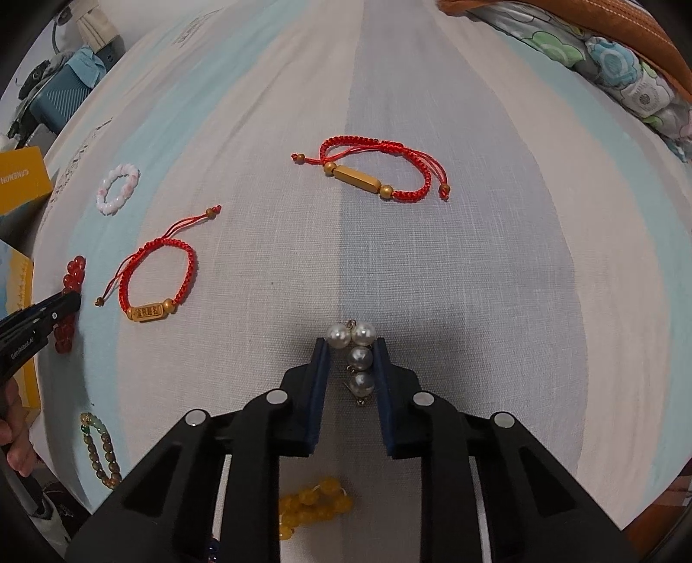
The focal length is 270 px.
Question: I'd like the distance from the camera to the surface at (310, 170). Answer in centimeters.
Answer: 16cm

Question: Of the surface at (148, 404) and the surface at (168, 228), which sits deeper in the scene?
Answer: the surface at (168, 228)

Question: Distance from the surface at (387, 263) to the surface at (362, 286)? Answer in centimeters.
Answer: 2cm

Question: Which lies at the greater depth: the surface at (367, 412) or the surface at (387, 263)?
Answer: the surface at (387, 263)

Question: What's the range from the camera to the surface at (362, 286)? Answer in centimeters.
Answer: 13cm

